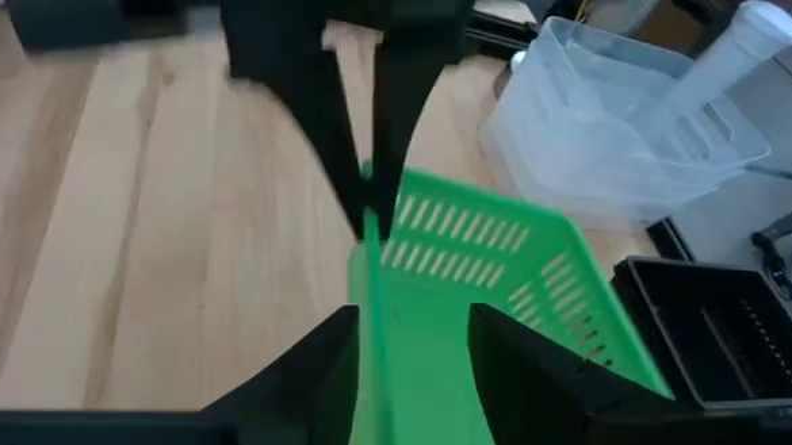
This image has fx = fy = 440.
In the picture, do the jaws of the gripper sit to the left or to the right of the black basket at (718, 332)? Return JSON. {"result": "left"}
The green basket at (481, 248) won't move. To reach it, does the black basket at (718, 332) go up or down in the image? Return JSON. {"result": "up"}
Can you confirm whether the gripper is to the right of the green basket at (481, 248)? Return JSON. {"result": false}
